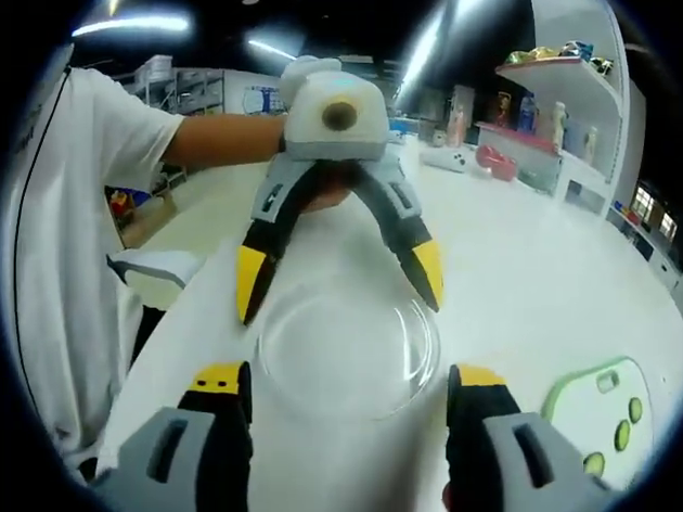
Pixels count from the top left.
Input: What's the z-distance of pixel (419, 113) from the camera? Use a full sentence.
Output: The camera sees pixel (419, 113) at a depth of 511.1cm.
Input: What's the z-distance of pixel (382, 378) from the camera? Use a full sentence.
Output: The camera sees pixel (382, 378) at a depth of 11.6cm.
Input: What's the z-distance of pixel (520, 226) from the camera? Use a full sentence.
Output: The camera sees pixel (520, 226) at a depth of 27.8cm.
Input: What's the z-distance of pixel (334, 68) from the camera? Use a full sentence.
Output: The camera sees pixel (334, 68) at a depth of 13.0cm.
